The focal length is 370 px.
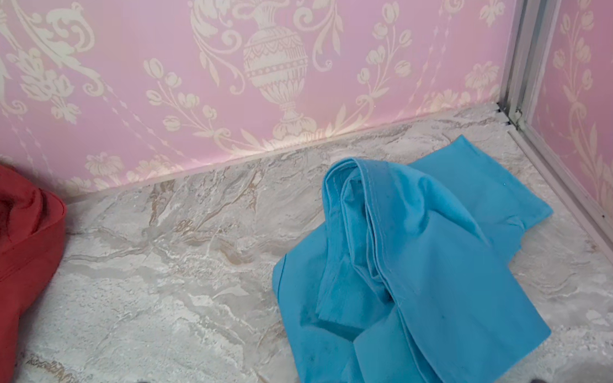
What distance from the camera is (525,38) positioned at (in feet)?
1.48

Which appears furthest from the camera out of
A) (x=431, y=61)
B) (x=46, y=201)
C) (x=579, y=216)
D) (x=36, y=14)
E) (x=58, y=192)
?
(x=58, y=192)

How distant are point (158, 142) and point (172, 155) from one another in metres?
0.03

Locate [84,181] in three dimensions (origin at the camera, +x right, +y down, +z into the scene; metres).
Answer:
(-0.322, -0.015, 0.574)

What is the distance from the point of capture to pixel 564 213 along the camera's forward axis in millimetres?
363

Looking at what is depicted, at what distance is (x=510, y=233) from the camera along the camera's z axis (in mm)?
342

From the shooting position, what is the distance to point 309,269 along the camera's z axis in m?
0.37

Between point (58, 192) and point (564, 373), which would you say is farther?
point (58, 192)

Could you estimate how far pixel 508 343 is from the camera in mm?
260

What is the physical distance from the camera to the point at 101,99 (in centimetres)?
49.0

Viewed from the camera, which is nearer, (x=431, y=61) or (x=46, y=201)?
(x=431, y=61)

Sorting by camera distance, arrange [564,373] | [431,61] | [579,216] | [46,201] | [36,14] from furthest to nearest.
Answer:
[46,201], [431,61], [36,14], [579,216], [564,373]

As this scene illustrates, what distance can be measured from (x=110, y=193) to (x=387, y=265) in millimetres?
457

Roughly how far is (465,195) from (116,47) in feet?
1.41

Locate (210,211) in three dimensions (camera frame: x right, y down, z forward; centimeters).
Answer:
(-11.8, 2.3, 48.1)

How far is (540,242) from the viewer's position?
1.145 feet

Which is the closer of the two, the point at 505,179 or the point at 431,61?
the point at 505,179

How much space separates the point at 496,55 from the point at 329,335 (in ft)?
1.36

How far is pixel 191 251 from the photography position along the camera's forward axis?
0.44 metres

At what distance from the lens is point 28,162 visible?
54.6 cm

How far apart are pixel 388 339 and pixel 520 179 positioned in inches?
10.33

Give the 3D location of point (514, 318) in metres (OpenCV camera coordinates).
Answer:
(0.158, 0.090, 0.270)

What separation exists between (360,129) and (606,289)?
34.9 centimetres
